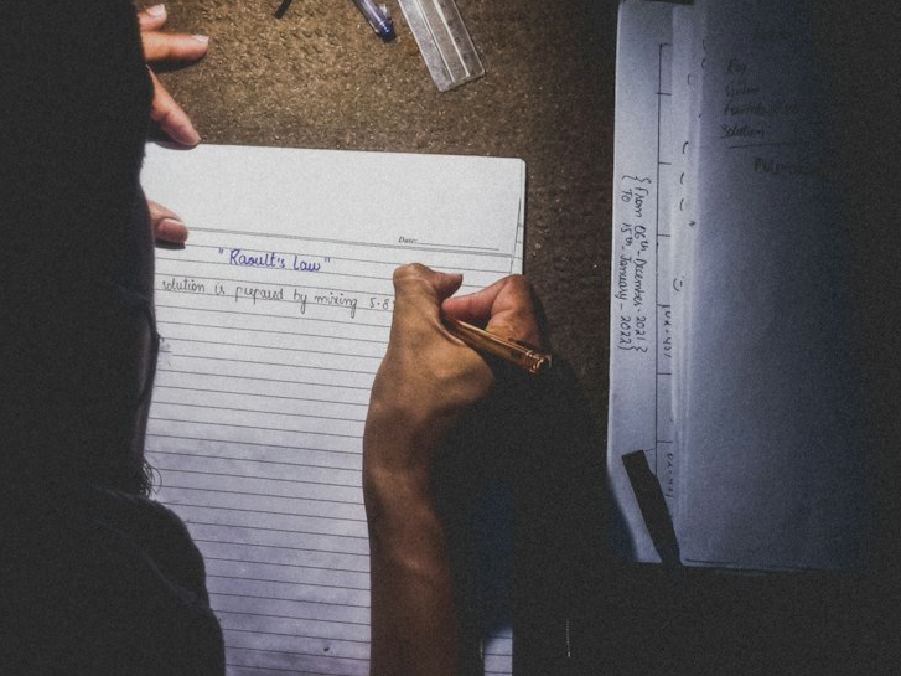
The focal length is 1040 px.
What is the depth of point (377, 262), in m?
0.521
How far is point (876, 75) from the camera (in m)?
0.511
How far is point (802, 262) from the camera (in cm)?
49.1
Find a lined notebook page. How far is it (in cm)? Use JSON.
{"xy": [296, 416], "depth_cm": 51.9}
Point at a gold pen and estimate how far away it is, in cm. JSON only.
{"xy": [500, 346], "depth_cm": 49.4}
